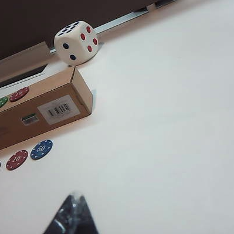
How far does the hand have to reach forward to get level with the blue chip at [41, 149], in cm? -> 24 centimeters
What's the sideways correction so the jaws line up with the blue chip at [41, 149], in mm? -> Left by 88 millimeters
